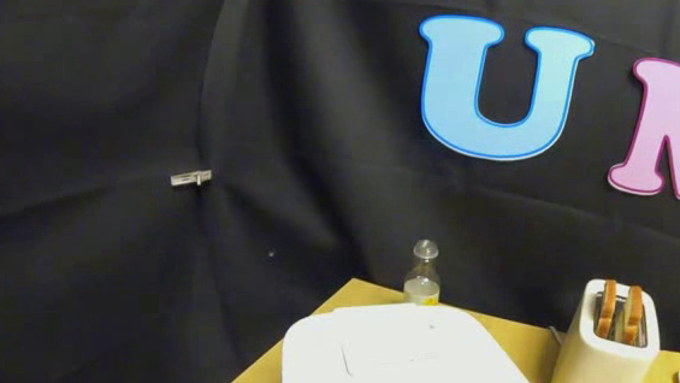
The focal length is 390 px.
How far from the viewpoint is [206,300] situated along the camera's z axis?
0.93 metres

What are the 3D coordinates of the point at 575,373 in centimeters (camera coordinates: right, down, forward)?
(30.0, 27.9, 38.7)

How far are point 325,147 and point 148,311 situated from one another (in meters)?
0.60

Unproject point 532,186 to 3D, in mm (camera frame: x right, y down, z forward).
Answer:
(341, -17, 627)

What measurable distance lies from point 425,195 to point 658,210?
449mm

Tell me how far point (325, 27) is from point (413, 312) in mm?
649

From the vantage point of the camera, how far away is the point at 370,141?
29.63 inches

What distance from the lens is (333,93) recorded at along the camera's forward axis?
2.490ft

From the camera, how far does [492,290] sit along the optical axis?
2.269ft

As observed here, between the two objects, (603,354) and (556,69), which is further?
(556,69)

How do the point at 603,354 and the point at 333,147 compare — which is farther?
the point at 333,147

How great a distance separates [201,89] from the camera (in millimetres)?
837

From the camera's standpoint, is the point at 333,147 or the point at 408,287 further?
the point at 333,147

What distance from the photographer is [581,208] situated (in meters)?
0.58

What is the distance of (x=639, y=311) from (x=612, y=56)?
497 mm

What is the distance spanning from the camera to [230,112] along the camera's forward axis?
33.94 inches

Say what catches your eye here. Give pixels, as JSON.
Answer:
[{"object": "white rice cooker", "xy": [371, 371]}]

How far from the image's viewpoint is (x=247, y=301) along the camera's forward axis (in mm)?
938
